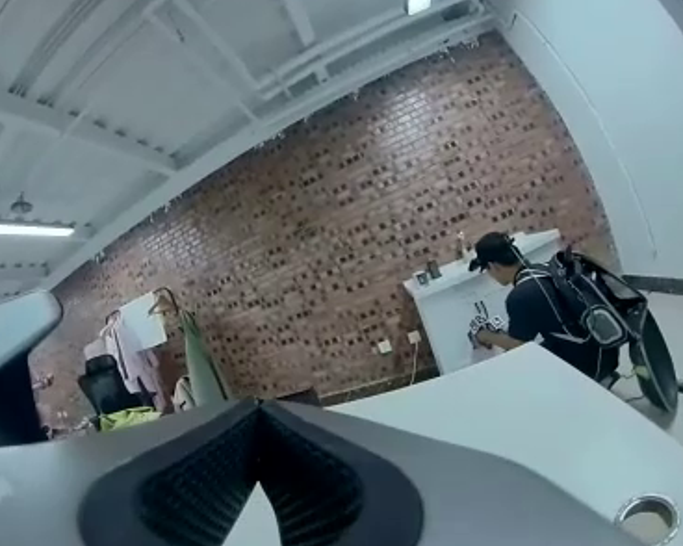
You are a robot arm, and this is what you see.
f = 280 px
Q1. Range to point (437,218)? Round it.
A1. 7 ft

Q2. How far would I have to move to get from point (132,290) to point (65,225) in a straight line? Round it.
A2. 4 ft

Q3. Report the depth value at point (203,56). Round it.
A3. 5 ft

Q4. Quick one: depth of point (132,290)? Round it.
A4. 9 ft

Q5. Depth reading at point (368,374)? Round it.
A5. 8 ft

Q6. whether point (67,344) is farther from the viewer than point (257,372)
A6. yes

